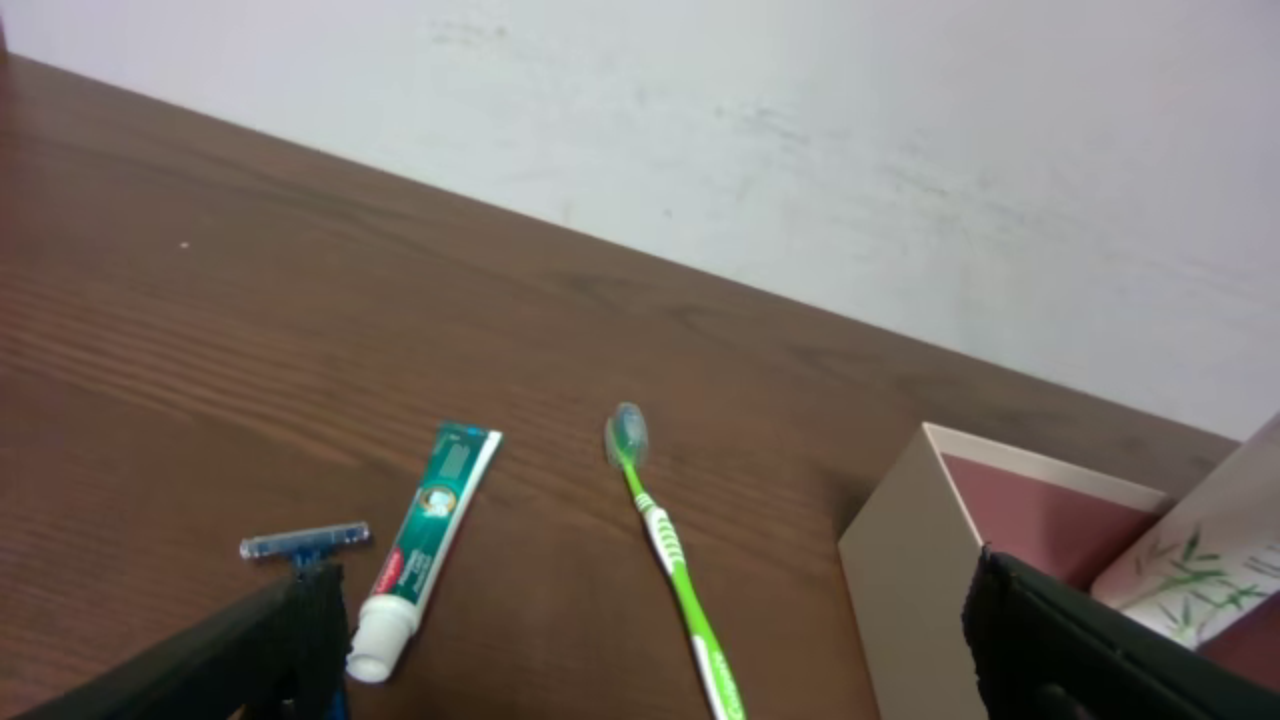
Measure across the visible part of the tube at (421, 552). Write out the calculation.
Physical span: about 2.0 cm
Edge pixels: (395, 541), (440, 561)
Span in the image = sqrt((440 - 395)^2 + (561 - 541)^2) = 49 px
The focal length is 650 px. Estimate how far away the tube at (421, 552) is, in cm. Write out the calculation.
Distance = focal length * physical span / span in the image = 650 * 2.0 / 49 = 26.5 cm
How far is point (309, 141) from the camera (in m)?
0.588
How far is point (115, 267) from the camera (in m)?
0.375
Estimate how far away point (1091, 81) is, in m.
0.517
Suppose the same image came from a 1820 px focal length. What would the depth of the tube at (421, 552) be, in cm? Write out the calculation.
Distance = focal length * physical span / span in the image = 1820 * 2.0 / 49 = 74.3 cm
